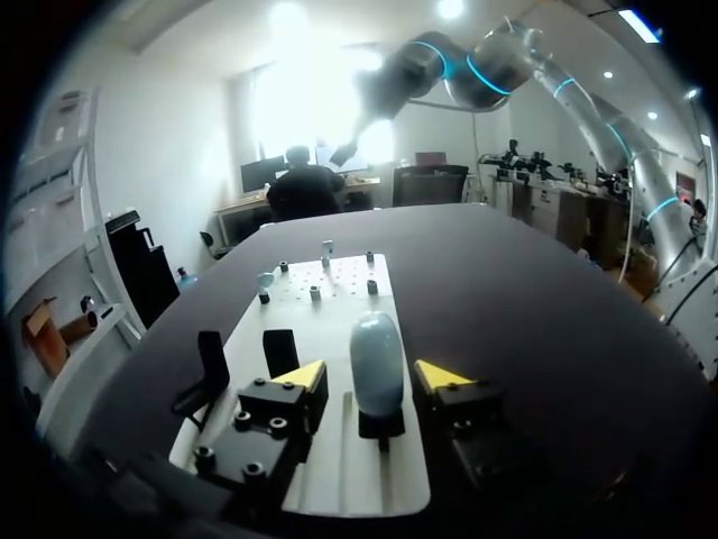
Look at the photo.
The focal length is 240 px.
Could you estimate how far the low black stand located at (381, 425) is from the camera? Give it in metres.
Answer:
roughly 0.091 metres
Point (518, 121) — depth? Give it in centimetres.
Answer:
roughly 185.3 centimetres
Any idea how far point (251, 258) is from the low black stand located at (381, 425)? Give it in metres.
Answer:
roughly 0.405 metres
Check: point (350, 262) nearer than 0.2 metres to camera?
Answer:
no
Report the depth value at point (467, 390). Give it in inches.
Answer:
roughly 3.0 inches
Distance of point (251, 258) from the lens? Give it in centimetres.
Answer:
roughly 41.0 centimetres
